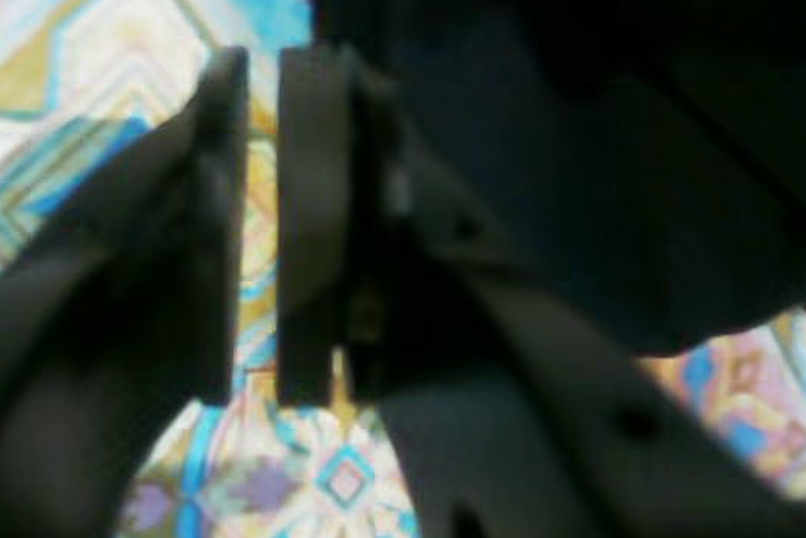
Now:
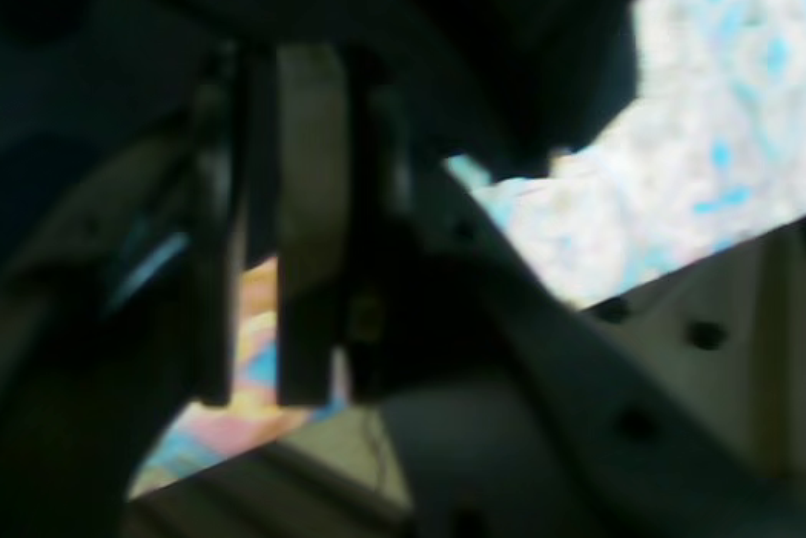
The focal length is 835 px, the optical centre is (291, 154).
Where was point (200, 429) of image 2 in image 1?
hidden
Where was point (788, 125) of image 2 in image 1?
out of view
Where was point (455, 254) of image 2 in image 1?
on the gripper
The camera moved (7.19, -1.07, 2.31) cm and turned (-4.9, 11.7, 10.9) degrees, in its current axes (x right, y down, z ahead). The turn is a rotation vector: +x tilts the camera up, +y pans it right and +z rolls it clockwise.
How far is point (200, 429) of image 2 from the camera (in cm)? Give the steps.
In image 1: hidden, so can't triangulate
Estimated depth: about 23.7 cm
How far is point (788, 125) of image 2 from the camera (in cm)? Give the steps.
In image 1: out of view, so can't triangulate
Estimated depth: about 45.5 cm
